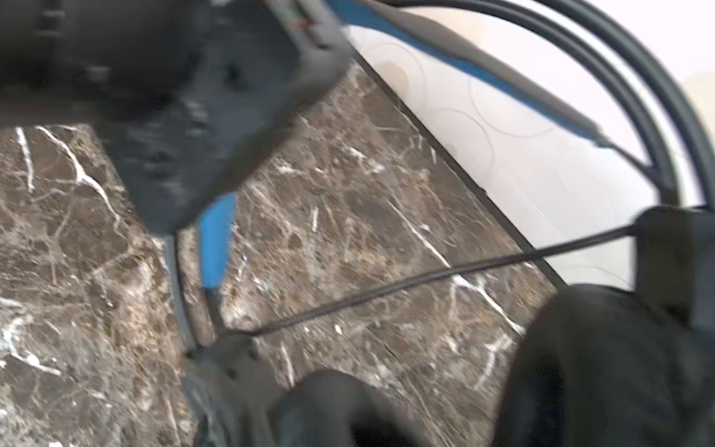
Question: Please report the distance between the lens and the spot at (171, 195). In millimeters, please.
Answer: 115 mm

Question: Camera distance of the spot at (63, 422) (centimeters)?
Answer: 34.6 cm

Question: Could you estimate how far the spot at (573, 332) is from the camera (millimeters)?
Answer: 164 mm

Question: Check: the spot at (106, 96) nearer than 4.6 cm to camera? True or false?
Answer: false

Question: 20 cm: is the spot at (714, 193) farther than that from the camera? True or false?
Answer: false

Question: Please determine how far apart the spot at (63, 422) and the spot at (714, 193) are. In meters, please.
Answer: 0.396 m

